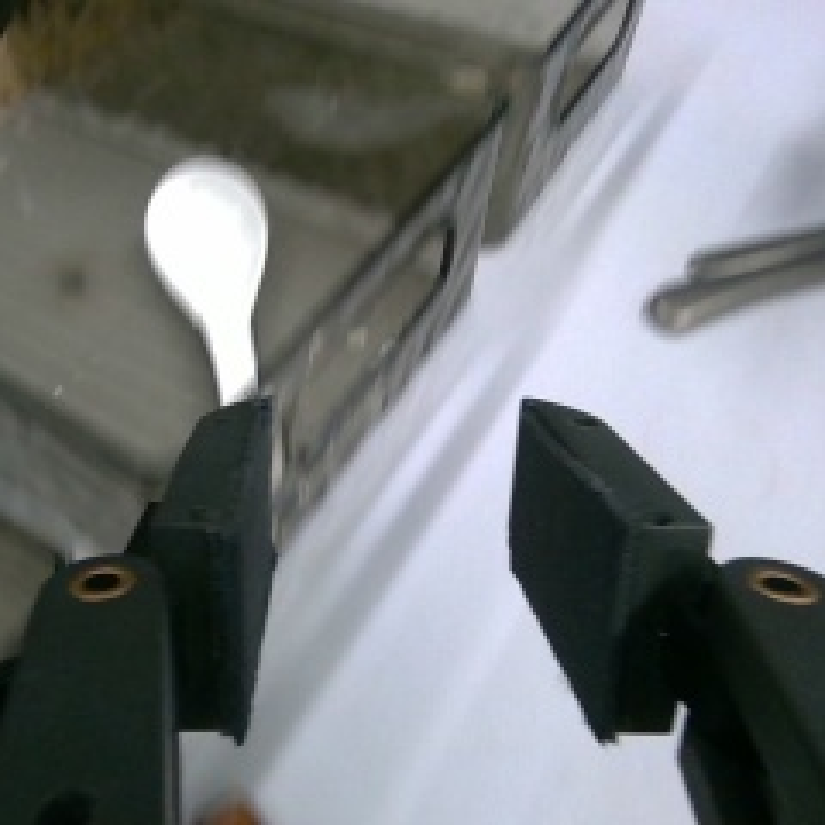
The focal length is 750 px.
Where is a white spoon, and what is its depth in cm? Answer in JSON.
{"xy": [204, 221], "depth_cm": 26.7}
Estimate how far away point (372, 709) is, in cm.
18.6
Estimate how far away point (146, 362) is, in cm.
25.3
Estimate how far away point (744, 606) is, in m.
0.063
